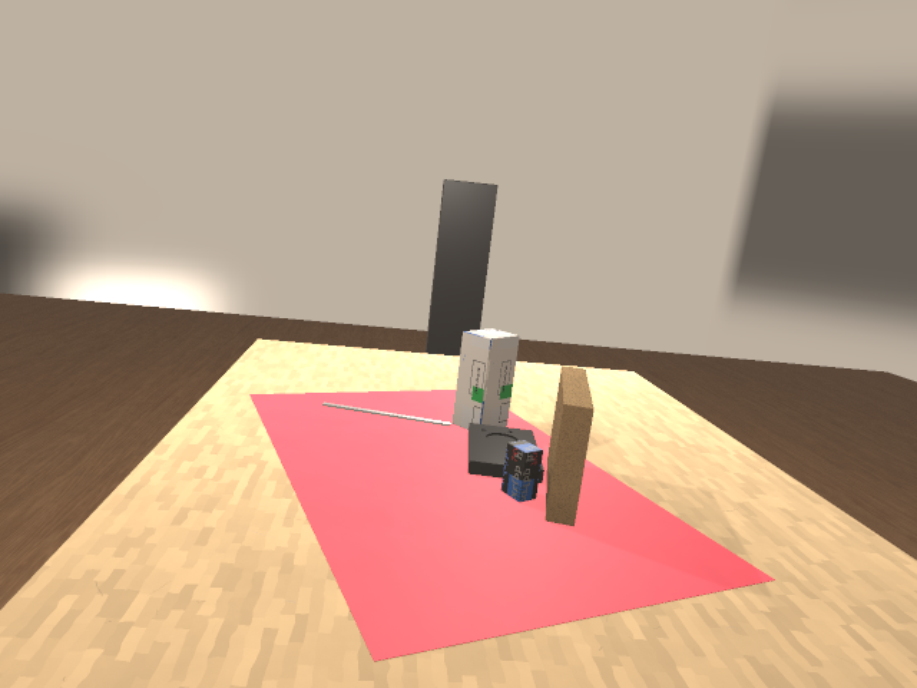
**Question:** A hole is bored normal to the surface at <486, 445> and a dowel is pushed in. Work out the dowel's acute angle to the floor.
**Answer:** roughly 86°

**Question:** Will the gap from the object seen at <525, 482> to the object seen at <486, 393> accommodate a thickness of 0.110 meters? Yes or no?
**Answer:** yes

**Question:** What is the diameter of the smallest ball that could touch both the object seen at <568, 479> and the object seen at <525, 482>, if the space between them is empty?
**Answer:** roughly 0.012 meters

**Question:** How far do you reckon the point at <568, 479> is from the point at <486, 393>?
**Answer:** roughly 0.269 meters

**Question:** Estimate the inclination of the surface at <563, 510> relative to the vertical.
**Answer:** roughly 0°

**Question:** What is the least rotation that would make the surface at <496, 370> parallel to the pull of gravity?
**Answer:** roughly 0°

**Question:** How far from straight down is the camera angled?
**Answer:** roughly 78°

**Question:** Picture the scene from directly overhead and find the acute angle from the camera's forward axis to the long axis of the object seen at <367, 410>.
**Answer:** roughly 84°

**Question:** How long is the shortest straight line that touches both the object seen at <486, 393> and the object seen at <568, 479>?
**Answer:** roughly 0.114 meters

